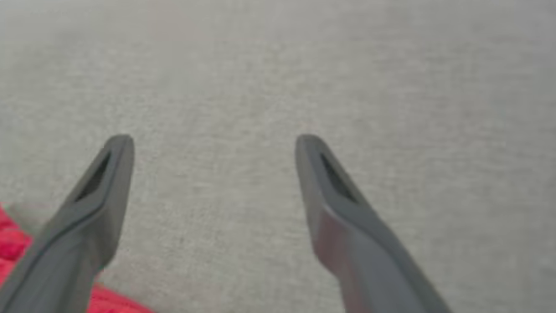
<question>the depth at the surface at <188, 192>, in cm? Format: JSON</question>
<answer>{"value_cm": 23.5}</answer>
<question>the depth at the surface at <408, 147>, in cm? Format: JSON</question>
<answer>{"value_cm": 23.2}</answer>
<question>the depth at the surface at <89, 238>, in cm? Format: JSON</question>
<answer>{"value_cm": 7.4}</answer>
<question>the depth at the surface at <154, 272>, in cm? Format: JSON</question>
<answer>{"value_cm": 21.0}</answer>
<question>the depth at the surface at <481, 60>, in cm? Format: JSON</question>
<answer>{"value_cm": 26.4}</answer>
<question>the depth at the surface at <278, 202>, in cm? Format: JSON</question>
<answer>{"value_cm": 22.4}</answer>
